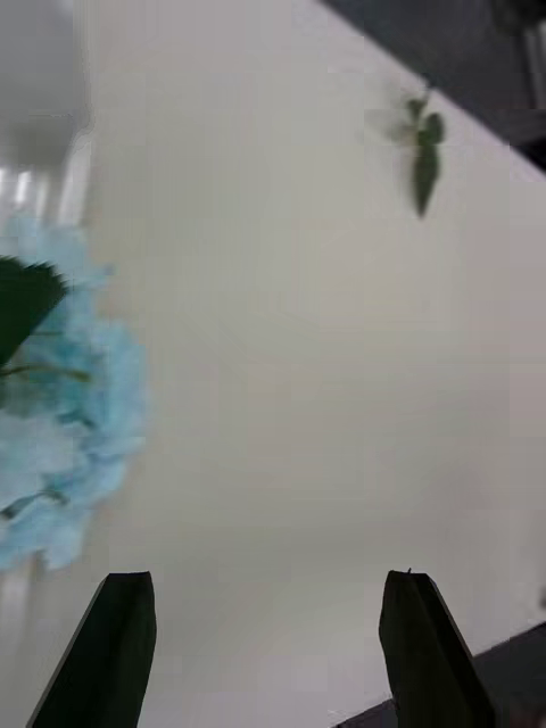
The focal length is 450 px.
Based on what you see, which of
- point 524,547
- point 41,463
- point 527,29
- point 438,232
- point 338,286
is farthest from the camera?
point 527,29

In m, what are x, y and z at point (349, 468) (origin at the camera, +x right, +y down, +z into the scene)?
(0.084, 0.110, 0.471)

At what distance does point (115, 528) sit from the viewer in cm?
32.8

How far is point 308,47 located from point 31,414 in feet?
1.397

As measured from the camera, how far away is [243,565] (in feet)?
1.292

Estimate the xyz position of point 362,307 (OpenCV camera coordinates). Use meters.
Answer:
(0.099, -0.061, 0.482)

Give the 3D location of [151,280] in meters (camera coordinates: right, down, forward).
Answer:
(-0.092, -0.065, 0.345)

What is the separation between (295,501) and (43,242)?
1.001ft

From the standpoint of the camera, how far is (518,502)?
2.255 ft

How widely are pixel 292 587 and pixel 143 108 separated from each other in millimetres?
438

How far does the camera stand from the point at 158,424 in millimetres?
349

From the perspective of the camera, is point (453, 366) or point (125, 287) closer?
point (125, 287)

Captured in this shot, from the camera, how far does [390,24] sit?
5.473 feet

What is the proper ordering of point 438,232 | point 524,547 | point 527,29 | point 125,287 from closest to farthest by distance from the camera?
point 125,287 < point 438,232 < point 524,547 < point 527,29

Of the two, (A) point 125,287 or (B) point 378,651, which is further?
(B) point 378,651

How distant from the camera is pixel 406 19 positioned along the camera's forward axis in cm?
172.2

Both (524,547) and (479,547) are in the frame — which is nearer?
(479,547)

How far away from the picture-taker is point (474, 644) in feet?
2.032

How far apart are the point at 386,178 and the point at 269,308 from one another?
0.230 m

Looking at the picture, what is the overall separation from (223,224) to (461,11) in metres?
2.282

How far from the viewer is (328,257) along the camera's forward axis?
453 mm

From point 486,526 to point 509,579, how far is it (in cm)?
11.9

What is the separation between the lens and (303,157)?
0.434 metres
